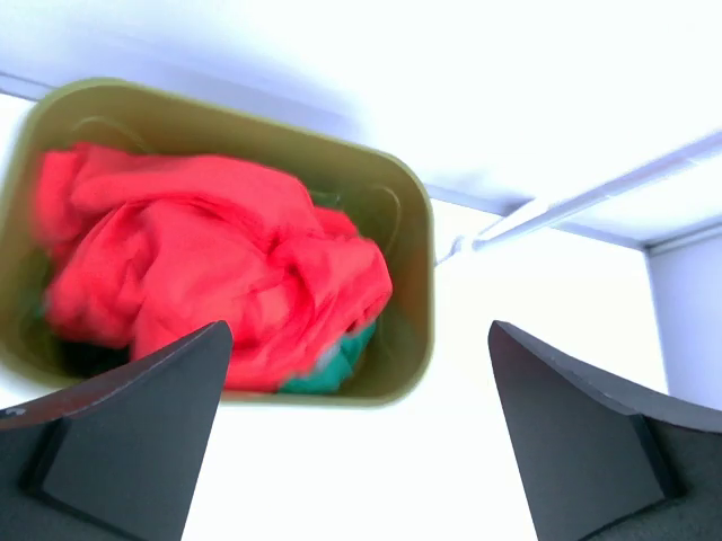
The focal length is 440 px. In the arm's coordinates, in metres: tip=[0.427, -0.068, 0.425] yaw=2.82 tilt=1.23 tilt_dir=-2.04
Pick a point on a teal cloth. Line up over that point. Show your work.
Teal cloth: pixel (336, 363)
Where the gripper would land: (247, 382)
Gap right in the picture ≈ 0.112 m
Gap up in the picture ≈ 0.032 m
Picture right, in the arm's axes = (cos(yaw), sin(yaw)) = (cos(2.82), sin(2.82)) = (-0.949, 0.316)
Picture up, in the arm's axes = (-sin(yaw), cos(yaw)) = (-0.316, -0.949)
Move = gap right * picture right + gap up * picture up = 0.112 * (-0.949, 0.316) + 0.032 * (-0.316, -0.949) = (-0.116, 0.005) m
Target = tip + move = (0.427, -0.068) + (-0.116, 0.005) = (0.311, -0.063) m
Distance to move = sqrt((-0.116)^2 + 0.005^2) = 0.116 m
Lined up before moving (within 0.02 m)? 0.116 >= 0.02, so no
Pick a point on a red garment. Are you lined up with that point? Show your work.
Red garment: pixel (166, 245)
Where the gripper would land: (247, 382)
Gap right in the picture ≈ -0.077 m
Gap up in the picture ≈ 0.107 m
Picture right, in the arm's axes = (cos(yaw), sin(yaw)) = (cos(2.82), sin(2.82)) = (-0.949, 0.316)
Picture up, in the arm's axes = (-sin(yaw), cos(yaw)) = (-0.316, -0.949)
Move = gap right * picture right + gap up * picture up = -0.077 * (-0.949, 0.316) + 0.107 * (-0.316, -0.949) = (0.039, -0.126) m
Target = tip + move = (0.427, -0.068) + (0.039, -0.126) = (0.466, -0.194) m
Distance to move = sqrt(0.039^2 + (-0.126)^2) = 0.132 m
Lined up (within 0.02 m)? 0.132 >= 0.02, so no
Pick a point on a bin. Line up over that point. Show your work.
Bin: pixel (116, 113)
Where the gripper would land: (247, 382)
Gap right in the picture ≈ -0.142 m
Gap up in the picture ≈ 0.252 m
Picture right, in the arm's axes = (cos(yaw), sin(yaw)) = (cos(2.82), sin(2.82)) = (-0.949, 0.316)
Picture up, in the arm's axes = (-sin(yaw), cos(yaw)) = (-0.316, -0.949)
Move = gap right * picture right + gap up * picture up = -0.142 * (-0.949, 0.316) + 0.252 * (-0.316, -0.949) = (0.055, -0.284) m
Target = tip + move = (0.427, -0.068) + (0.055, -0.284) = (0.482, -0.352) m
Distance to move = sqrt(0.055^2 + (-0.284)^2) = 0.289 m
Lined up before moving (within 0.02 m)? 0.289 >= 0.02, so no
